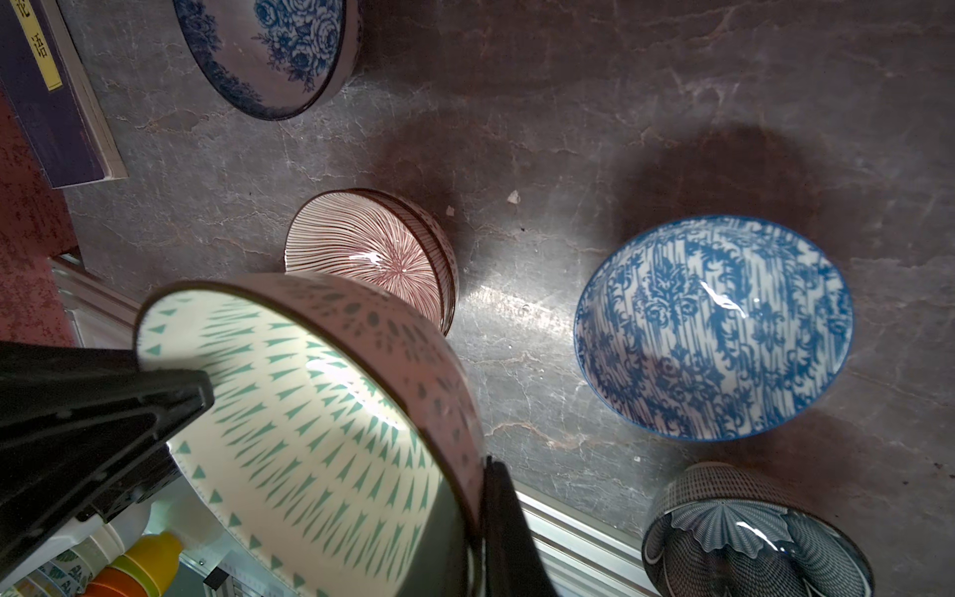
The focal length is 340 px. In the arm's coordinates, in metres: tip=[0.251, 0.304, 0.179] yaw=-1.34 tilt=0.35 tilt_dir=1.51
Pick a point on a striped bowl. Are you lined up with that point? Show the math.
Striped bowl: at (363, 235)
Where the gripper would land: (550, 285)
Gap right in the image ≈ -0.117 m
Gap up in the image ≈ 0.036 m
Image right, in the arm's axes = (cos(yaw), sin(yaw)) = (cos(-1.34), sin(-1.34)) = (0.229, -0.973)
Image up, in the arm's axes = (-sin(yaw), cos(yaw)) = (0.973, 0.229)
Move = gap right · image right + gap up · image up = -0.117 · (0.229, -0.973) + 0.036 · (0.973, 0.229) = (0.008, 0.122) m
Target = tip + move = (0.251, 0.304) + (0.008, 0.122) = (0.259, 0.426) m
Distance to move = √(0.008² + 0.122²) = 0.122 m
Lined up (within 0.02 m)? 0.122 ≥ 0.02, so no
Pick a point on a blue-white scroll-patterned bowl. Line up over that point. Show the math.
Blue-white scroll-patterned bowl: at (714, 318)
Where the gripper would land: (550, 285)
Gap right in the image ≈ 0.100 m
Gap up in the image ≈ -0.004 m
Image right, in the arm's axes = (cos(yaw), sin(yaw)) = (cos(-1.34), sin(-1.34)) = (0.229, -0.973)
Image up, in the arm's axes = (-sin(yaw), cos(yaw)) = (0.973, 0.229)
Move = gap right · image right + gap up · image up = 0.100 · (0.229, -0.973) + (-0.004) · (0.973, 0.229) = (0.019, -0.098) m
Target = tip + move = (0.251, 0.304) + (0.019, -0.098) = (0.270, 0.206) m
Distance to move = √(0.019² + (-0.098)²) = 0.100 m
Already lined up (within 0.02 m)? 0.100 ≥ 0.02, so no
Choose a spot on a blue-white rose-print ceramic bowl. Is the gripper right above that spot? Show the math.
Blue-white rose-print ceramic bowl: at (273, 50)
Where the gripper would land: (550, 285)
Gap right in the image ≈ -0.197 m
Gap up in the image ≈ 0.143 m
Image right, in the arm's axes = (cos(yaw), sin(yaw)) = (cos(-1.34), sin(-1.34)) = (0.229, -0.973)
Image up, in the arm's axes = (-sin(yaw), cos(yaw)) = (0.973, 0.229)
Move = gap right · image right + gap up · image up = -0.197 · (0.229, -0.973) + 0.143 · (0.973, 0.229) = (0.094, 0.224) m
Target = tip + move = (0.251, 0.304) + (0.094, 0.224) = (0.345, 0.528) m
Distance to move = √(0.094² + 0.224²) = 0.243 m
Lined up (within 0.02 m)? 0.243 ≥ 0.02, so no
